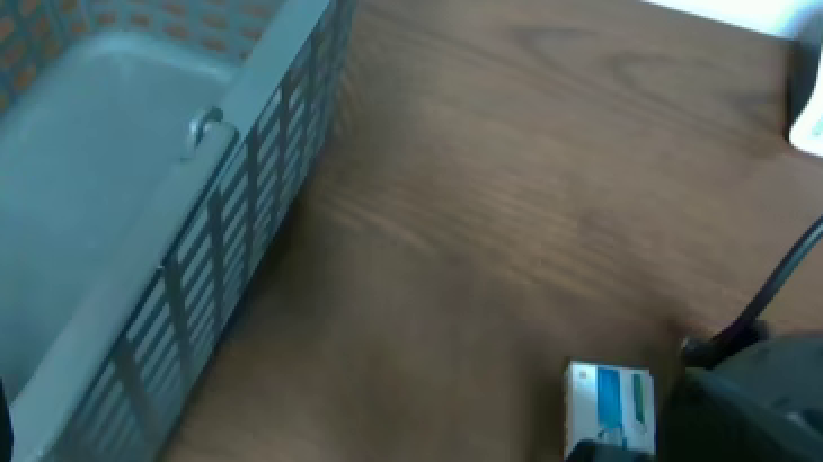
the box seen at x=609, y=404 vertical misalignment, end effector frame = Down by 26.6cm
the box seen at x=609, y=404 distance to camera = 44.8cm
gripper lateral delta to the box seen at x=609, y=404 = Right by 17.2cm
